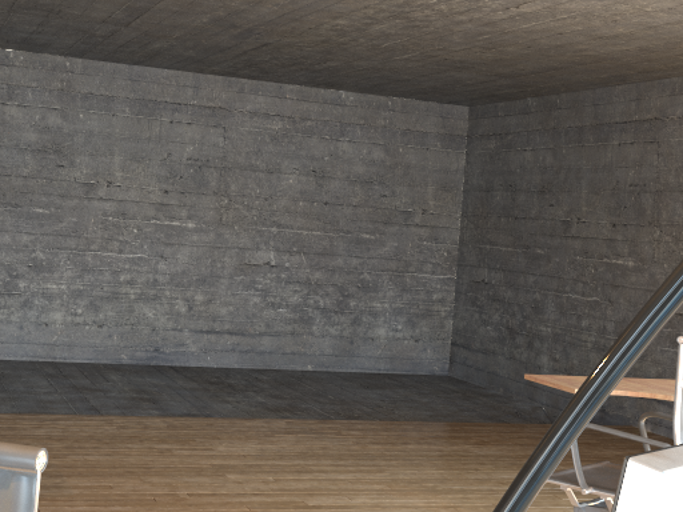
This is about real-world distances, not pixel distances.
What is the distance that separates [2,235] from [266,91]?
264cm

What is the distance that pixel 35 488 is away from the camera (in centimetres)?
126

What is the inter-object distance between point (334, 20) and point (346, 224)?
3995 mm

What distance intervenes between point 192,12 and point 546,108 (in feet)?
12.6

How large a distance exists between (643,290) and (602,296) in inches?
20.5

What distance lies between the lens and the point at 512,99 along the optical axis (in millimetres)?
10438

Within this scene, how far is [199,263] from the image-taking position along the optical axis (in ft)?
34.3

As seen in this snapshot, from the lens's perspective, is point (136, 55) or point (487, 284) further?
point (487, 284)

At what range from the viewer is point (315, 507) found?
537 cm

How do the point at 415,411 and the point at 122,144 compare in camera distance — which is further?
the point at 122,144

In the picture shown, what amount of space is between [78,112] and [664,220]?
4930mm

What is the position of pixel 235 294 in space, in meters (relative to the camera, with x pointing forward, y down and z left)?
(10.59, 0.34, 0.95)

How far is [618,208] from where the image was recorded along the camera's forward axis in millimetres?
8915

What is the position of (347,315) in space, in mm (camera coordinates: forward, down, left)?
(10994, 545, -55)

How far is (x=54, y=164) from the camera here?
32.7 feet

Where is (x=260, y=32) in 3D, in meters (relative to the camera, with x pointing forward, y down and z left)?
(7.80, -1.50, 0.54)

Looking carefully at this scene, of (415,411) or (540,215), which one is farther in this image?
(540,215)

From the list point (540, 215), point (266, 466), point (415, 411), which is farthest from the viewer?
point (540, 215)

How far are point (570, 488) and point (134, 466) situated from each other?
103 inches

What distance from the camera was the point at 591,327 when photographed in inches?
361

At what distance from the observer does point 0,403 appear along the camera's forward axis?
7.81 meters

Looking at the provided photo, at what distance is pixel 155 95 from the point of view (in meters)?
10.2

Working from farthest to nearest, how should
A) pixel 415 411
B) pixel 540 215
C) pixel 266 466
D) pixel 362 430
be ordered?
pixel 540 215 > pixel 415 411 > pixel 362 430 > pixel 266 466
